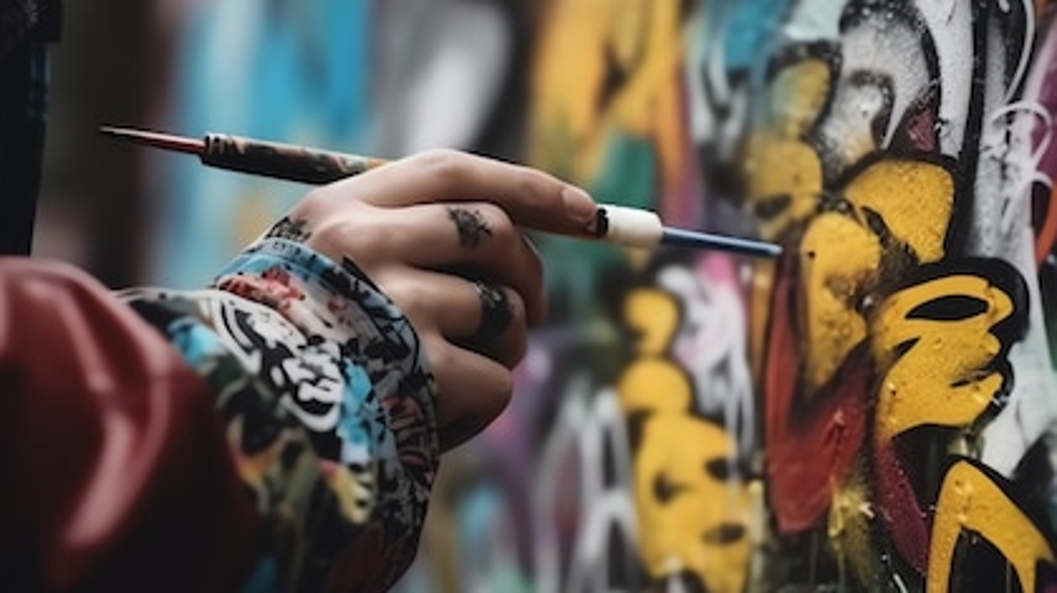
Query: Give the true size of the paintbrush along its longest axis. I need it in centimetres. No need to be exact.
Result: 22
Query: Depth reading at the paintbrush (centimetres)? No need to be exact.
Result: 78
